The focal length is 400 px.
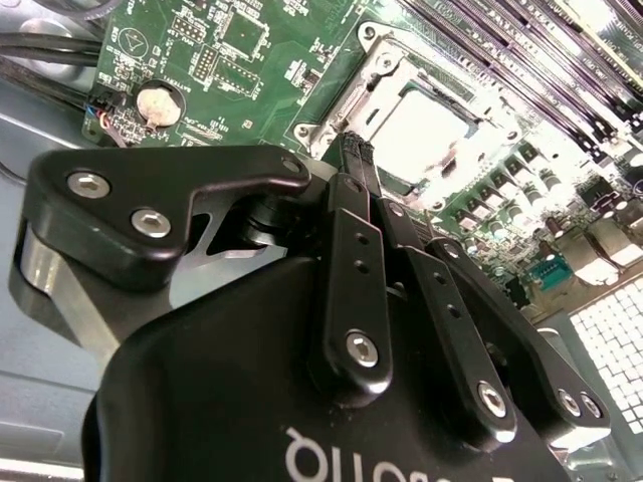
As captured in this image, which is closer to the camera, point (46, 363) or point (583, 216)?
point (46, 363)

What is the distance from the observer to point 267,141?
210 millimetres

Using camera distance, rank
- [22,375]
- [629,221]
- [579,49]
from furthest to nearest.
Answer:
[629,221], [579,49], [22,375]

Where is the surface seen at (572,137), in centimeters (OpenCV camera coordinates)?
(13.4, -5.4, 20.9)

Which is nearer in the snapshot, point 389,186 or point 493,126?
point 493,126

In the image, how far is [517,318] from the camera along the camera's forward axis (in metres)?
0.112

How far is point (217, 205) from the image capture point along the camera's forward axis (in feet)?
0.323

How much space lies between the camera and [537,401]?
0.300ft

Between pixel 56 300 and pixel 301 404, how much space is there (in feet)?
0.176

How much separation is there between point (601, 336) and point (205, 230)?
25.8cm

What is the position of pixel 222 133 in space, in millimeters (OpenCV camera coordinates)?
(-50, -55, 206)

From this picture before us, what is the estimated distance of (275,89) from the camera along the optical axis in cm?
19.1

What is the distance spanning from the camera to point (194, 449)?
52 mm

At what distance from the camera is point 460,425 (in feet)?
0.235

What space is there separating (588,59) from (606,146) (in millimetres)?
45

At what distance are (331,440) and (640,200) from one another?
26.8 cm

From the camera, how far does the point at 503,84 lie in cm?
18.9

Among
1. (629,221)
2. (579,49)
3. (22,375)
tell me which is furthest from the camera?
(629,221)

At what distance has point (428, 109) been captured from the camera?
0.191 m

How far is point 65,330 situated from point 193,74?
139 millimetres

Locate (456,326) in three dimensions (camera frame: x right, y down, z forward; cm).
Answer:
(3.0, 1.9, 8.8)

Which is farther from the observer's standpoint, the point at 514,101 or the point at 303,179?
the point at 514,101

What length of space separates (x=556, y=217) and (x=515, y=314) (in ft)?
0.564
